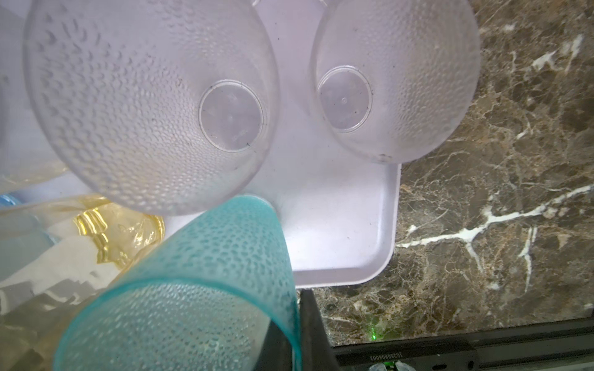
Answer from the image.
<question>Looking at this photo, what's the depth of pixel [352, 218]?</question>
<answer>About 184 millimeters.</answer>
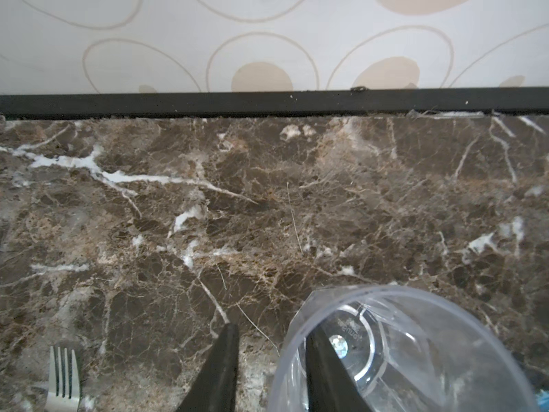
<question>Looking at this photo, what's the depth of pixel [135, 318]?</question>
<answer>About 166 millimeters.</answer>
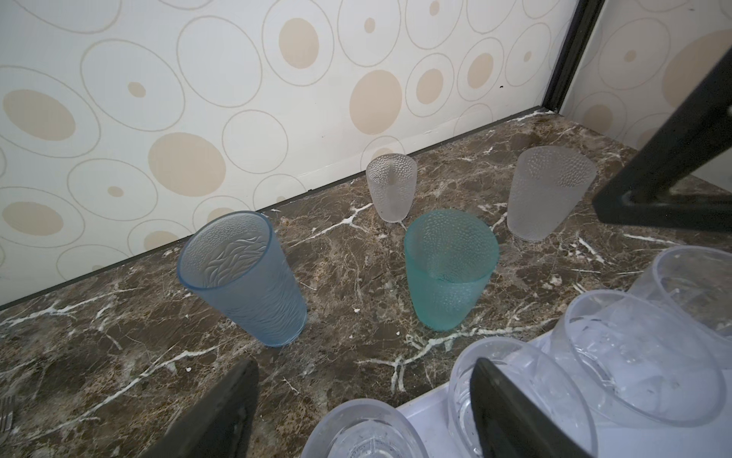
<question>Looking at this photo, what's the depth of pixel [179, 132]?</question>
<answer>About 387 millimeters.</answer>
